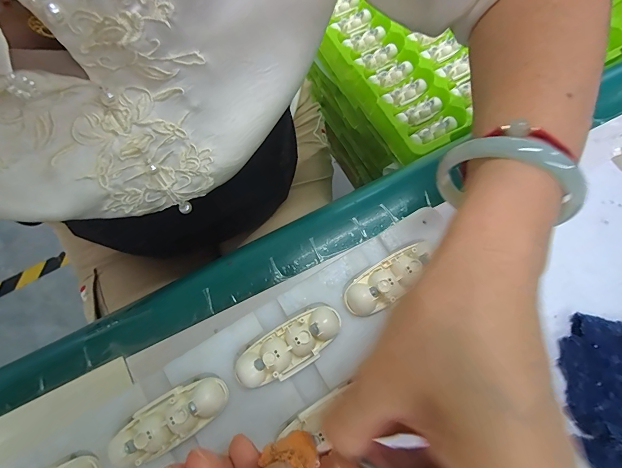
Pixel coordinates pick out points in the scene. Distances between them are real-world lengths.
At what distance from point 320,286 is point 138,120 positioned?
0.156 m

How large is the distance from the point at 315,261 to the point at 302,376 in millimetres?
73

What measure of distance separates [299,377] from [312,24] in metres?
0.199

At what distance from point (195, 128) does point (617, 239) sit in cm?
29.6

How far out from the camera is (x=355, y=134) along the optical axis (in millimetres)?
490

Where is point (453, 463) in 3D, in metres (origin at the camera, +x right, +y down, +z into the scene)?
(0.043, 0.070, 0.105)

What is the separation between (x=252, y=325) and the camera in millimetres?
200

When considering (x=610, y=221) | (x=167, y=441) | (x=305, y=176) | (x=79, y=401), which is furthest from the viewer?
(x=305, y=176)

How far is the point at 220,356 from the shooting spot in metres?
0.196

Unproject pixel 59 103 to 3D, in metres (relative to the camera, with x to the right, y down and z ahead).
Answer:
(-0.148, -0.077, 0.201)

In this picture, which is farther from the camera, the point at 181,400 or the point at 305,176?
the point at 305,176

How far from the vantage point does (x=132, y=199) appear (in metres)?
0.237

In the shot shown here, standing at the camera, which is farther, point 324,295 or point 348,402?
point 324,295

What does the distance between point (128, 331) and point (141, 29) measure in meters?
0.177

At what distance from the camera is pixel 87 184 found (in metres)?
0.211

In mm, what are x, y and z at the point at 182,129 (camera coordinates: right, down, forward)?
(-88, -71, 234)

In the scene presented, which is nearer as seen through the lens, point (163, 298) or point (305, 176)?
point (163, 298)

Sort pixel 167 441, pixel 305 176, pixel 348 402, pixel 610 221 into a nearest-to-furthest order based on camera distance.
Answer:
1. pixel 348 402
2. pixel 167 441
3. pixel 610 221
4. pixel 305 176

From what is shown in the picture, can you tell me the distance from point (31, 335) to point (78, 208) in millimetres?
1093

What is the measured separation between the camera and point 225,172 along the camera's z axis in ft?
0.845

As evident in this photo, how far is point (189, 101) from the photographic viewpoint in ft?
0.746

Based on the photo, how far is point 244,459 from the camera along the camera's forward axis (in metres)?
0.145

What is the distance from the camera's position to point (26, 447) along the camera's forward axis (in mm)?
188
